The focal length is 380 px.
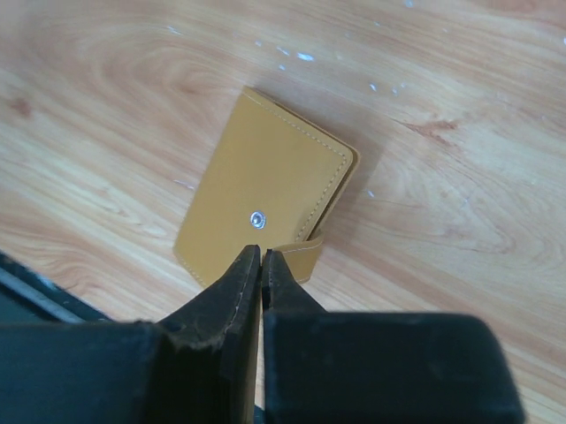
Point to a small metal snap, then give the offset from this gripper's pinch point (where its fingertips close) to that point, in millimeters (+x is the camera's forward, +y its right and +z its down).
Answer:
[258, 219], offset (35, -4, -14)

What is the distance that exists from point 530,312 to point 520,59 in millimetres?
123

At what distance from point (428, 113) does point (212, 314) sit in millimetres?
152

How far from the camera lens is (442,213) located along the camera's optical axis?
193mm

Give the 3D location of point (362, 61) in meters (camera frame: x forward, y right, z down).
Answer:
(0.189, 0.039, -0.075)

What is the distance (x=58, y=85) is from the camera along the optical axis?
0.24 m

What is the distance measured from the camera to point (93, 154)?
246 millimetres

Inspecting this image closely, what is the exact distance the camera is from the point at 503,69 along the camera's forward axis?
0.17 meters

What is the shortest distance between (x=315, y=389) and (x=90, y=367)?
18 mm

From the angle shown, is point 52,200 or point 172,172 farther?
point 52,200

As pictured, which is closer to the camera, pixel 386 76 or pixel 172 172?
pixel 386 76

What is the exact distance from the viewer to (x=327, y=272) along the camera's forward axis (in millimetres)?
217

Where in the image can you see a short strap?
(302, 251)

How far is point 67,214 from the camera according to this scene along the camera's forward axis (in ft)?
0.86

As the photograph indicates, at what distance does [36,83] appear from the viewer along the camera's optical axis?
0.25 metres

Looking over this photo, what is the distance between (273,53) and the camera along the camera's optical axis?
200 mm

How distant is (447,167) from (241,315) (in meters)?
0.14

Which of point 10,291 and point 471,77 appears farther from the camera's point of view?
point 10,291

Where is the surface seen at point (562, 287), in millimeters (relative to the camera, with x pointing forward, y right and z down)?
(185, 136, 37)
